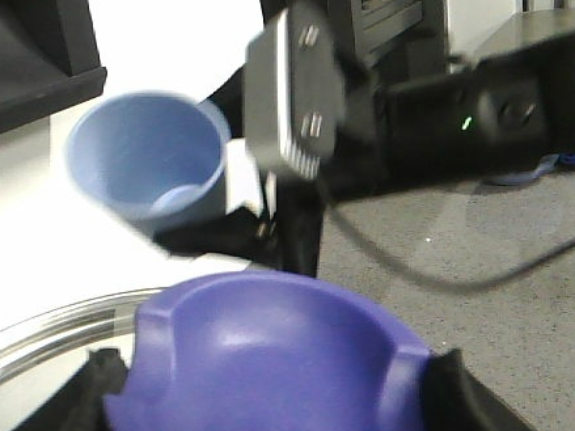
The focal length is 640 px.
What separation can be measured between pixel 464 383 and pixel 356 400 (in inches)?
0.82

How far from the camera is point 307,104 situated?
0.27 metres

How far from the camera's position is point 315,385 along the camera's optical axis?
12.3 cm

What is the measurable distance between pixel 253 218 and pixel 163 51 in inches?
16.05

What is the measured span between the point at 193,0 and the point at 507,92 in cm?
51.2

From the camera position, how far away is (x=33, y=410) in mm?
87

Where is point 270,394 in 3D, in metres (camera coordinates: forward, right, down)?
(0.120, -0.003, 0.033)

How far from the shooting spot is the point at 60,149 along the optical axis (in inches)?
22.88

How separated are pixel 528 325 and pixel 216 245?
0.44 metres

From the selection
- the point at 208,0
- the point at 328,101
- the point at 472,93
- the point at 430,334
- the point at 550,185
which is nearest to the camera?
the point at 328,101

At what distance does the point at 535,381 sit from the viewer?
0.60 meters

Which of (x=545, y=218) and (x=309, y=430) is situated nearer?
(x=309, y=430)

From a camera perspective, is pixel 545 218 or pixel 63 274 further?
pixel 545 218

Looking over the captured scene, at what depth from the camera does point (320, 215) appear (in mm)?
337

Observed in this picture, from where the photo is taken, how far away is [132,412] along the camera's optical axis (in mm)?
101

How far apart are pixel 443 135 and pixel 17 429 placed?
26.0 cm

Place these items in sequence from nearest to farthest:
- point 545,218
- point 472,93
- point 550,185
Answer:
point 472,93 → point 545,218 → point 550,185

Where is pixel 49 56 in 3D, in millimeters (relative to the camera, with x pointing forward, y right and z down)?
(501, -185, -123)

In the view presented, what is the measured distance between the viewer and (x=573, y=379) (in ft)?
1.94

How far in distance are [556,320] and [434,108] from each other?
1.465ft

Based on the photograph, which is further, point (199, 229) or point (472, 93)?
point (199, 229)

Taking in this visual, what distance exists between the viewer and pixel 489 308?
2.324 feet

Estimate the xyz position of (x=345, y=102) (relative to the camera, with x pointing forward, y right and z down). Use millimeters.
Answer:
(290, 26, -51)
